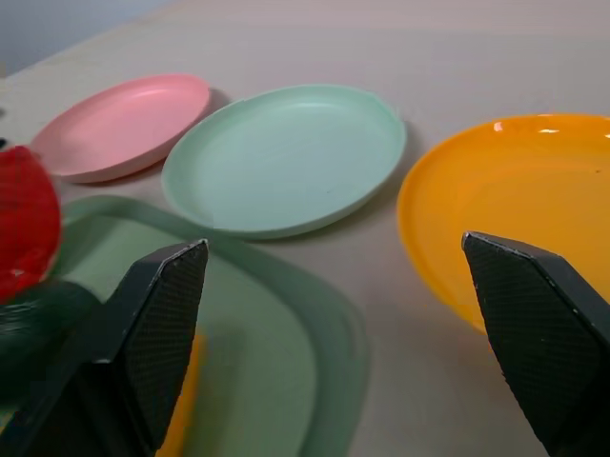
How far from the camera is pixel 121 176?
1.111 feet

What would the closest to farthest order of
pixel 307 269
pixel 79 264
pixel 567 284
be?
pixel 567 284
pixel 307 269
pixel 79 264

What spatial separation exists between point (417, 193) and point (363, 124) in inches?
4.08

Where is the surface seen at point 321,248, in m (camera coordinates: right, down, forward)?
(0.013, 0.012, 0.230)

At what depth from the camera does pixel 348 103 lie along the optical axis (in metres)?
0.329

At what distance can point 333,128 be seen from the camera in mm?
321

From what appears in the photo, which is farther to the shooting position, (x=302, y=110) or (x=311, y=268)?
(x=302, y=110)

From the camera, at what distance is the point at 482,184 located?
23.8 cm

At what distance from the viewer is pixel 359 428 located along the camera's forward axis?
153 millimetres

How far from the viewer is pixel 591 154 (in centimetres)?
23.9

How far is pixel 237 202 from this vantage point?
27.9 centimetres

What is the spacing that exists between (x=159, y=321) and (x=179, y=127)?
34.5cm

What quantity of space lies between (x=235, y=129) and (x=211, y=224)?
0.446 ft

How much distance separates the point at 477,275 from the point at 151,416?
0.080 meters

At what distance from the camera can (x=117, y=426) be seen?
0.061 m

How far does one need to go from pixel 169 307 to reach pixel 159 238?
21.0 cm

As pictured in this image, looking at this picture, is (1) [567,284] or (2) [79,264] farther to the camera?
(2) [79,264]

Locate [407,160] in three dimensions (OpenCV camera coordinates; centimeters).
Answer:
(7.8, -4.9, 27.6)

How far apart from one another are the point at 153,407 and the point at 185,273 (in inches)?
1.10

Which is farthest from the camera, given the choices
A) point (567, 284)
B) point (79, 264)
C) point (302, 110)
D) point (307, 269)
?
point (302, 110)

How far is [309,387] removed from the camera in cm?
16.8

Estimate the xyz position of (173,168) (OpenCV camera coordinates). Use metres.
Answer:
(-0.101, -0.047, 0.301)

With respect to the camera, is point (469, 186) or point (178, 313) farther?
point (469, 186)
